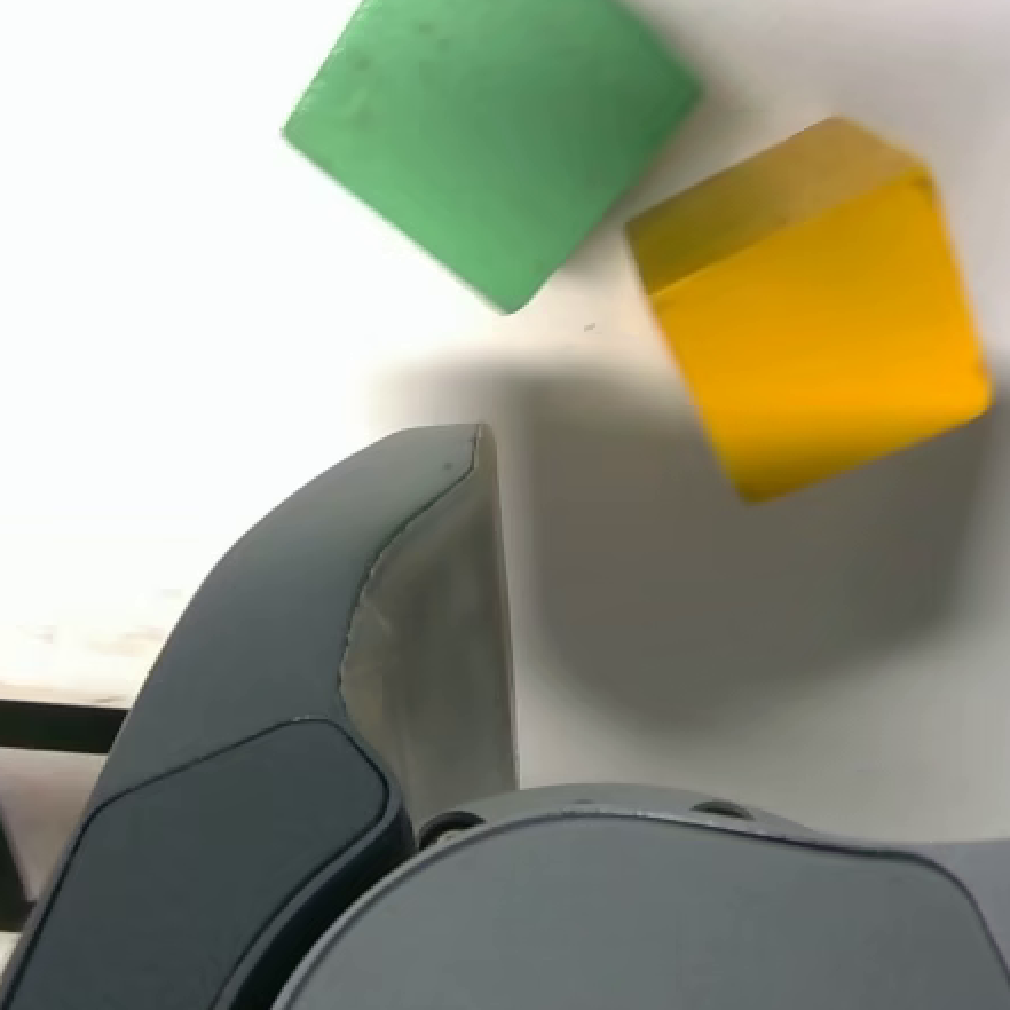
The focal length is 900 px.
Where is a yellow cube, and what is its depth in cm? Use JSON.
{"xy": [800, 275], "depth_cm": 12.2}
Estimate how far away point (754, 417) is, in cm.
13.3
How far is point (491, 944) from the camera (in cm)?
5.4
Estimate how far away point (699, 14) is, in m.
0.142
